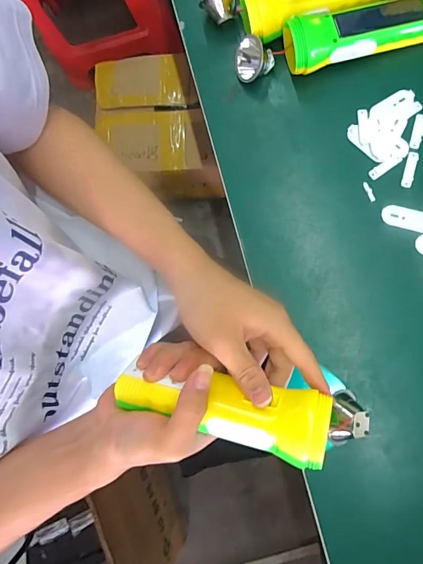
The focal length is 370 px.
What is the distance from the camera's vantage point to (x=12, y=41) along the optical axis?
1.001 feet

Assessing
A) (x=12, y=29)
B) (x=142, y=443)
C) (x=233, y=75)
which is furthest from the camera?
(x=233, y=75)

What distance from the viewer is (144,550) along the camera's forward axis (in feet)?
2.854

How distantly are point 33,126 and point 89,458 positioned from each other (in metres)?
0.278

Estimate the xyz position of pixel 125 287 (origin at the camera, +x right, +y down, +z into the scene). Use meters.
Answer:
(-0.082, 0.002, 0.399)

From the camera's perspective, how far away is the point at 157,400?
291mm

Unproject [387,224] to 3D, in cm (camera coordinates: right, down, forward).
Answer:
(17.4, -5.8, 33.2)

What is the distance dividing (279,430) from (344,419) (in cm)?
7.4

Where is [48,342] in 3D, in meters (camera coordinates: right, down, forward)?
(-0.136, 0.049, 0.357)

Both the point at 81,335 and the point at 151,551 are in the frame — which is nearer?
the point at 81,335

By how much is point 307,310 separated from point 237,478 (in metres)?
0.934

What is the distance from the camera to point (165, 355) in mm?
311

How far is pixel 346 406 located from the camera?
1.010 ft

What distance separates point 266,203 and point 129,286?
16.6cm

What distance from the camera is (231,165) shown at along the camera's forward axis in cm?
37.3

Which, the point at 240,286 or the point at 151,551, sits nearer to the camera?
the point at 240,286

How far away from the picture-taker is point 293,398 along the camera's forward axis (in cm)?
27.5

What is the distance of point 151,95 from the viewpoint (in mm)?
939

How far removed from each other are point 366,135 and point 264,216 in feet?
0.431

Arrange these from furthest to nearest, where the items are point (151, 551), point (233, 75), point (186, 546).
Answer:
point (186, 546)
point (151, 551)
point (233, 75)

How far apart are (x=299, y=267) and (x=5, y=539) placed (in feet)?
1.045

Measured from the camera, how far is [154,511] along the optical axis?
0.964 m
